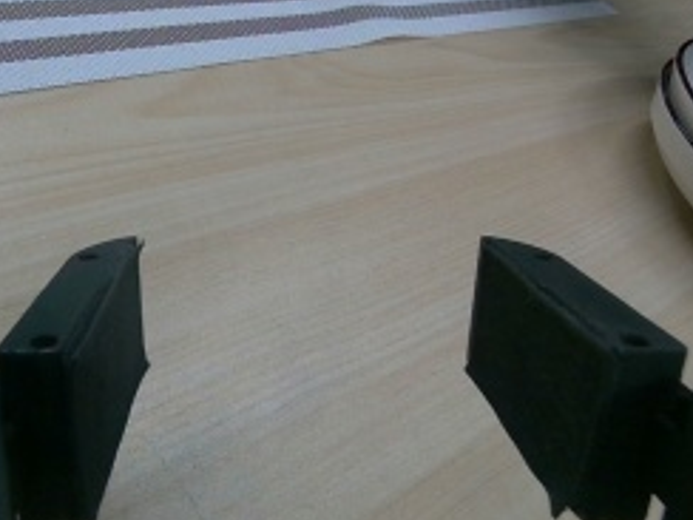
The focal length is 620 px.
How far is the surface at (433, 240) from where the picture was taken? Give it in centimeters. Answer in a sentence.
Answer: The depth of the surface at (433, 240) is 20.6 centimeters.
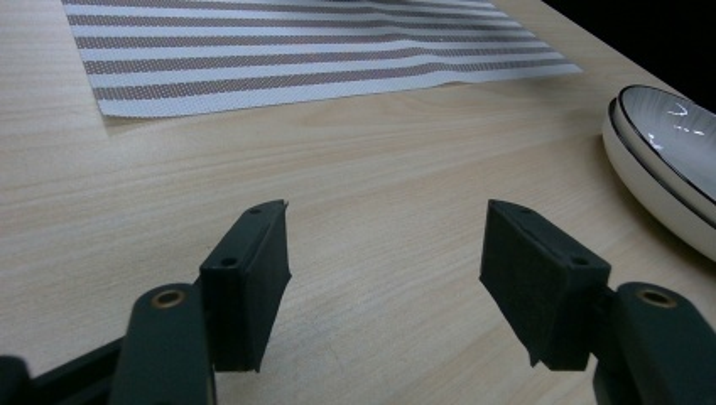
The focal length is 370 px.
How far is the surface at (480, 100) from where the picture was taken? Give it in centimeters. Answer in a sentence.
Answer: The depth of the surface at (480, 100) is 28.1 centimeters.
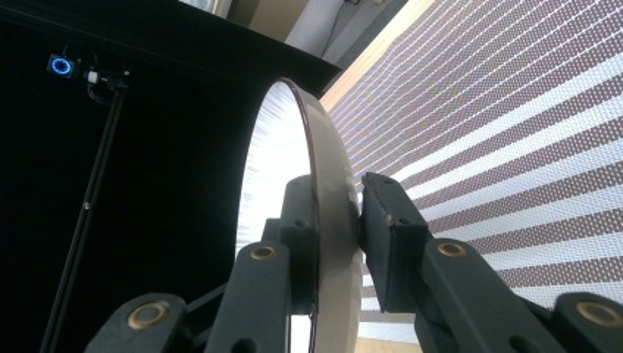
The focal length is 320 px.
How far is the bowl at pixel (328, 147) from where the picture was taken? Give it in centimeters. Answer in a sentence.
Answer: The depth of the bowl at pixel (328, 147) is 10.7 centimeters.
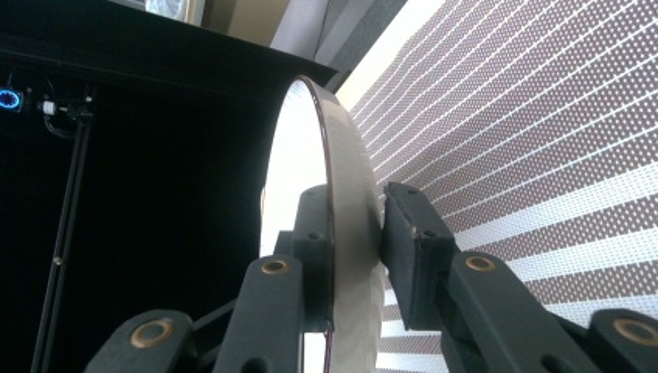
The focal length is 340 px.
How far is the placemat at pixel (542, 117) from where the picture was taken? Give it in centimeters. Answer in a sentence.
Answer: The depth of the placemat at pixel (542, 117) is 16.6 centimeters.
